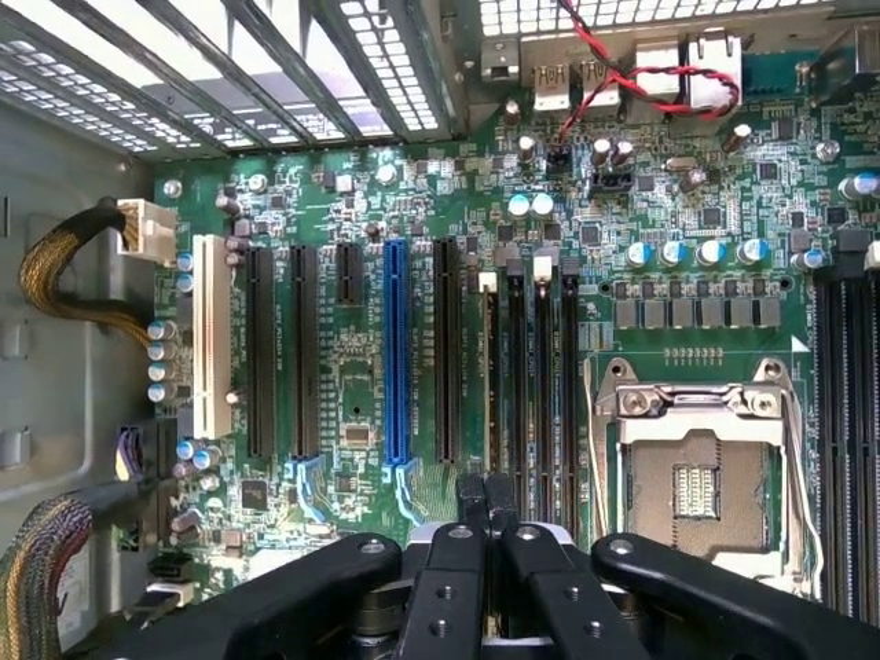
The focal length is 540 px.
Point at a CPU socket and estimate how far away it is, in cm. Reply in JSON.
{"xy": [695, 480], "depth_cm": 20.6}
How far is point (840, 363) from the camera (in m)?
0.20
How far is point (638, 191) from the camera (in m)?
0.21
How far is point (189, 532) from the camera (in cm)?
23.6
